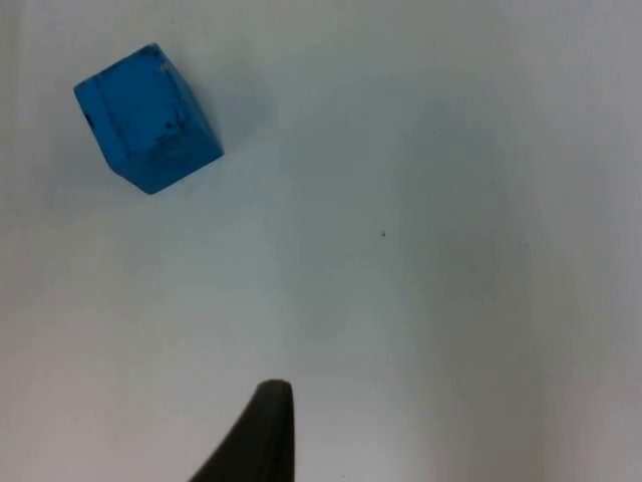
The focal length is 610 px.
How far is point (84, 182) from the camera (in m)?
0.356
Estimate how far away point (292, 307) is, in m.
0.327
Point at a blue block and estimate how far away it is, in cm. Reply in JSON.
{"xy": [147, 123], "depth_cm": 30.2}
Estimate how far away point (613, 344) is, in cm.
30.3
